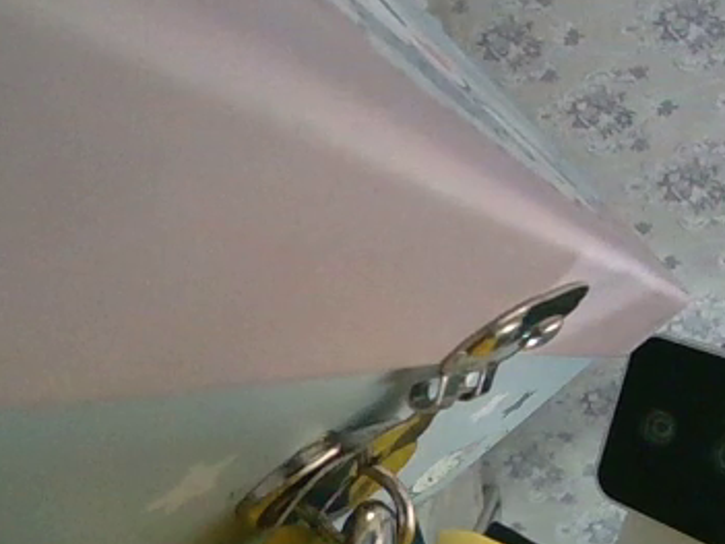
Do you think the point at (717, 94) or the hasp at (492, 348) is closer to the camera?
the hasp at (492, 348)
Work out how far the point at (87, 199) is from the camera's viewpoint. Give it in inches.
1.8 in
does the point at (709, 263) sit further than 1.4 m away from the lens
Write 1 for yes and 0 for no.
0
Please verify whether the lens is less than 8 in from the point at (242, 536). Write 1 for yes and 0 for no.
1
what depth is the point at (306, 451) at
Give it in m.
0.082 m
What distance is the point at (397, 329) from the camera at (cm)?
7.3 cm
